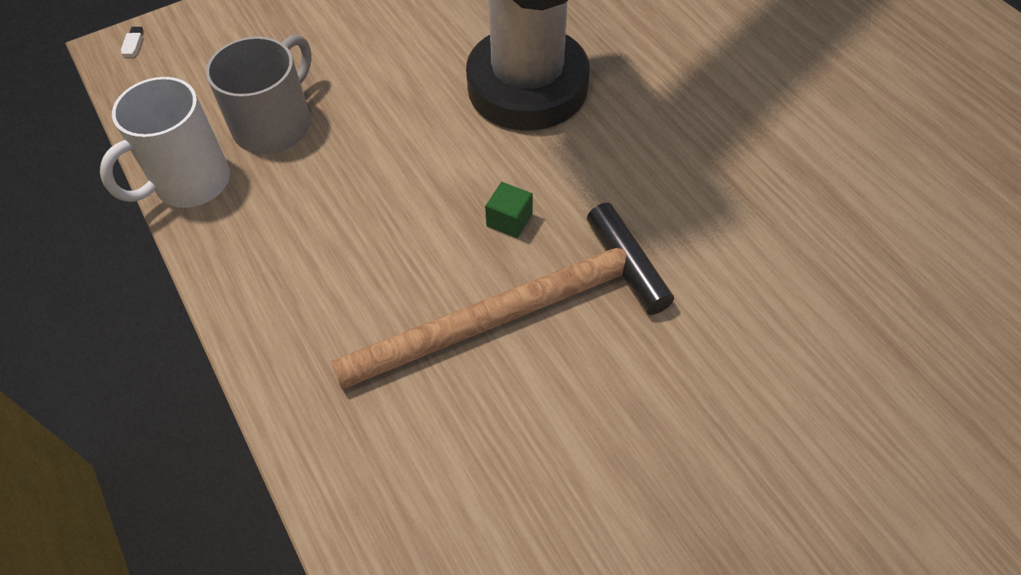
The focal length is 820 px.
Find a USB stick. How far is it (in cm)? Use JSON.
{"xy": [132, 42], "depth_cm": 90.2}
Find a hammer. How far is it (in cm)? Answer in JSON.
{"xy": [519, 301], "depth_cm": 69.3}
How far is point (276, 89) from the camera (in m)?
0.764
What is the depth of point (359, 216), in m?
0.775
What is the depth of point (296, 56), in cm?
89.6
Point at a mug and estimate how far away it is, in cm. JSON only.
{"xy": [269, 108], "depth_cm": 77.4}
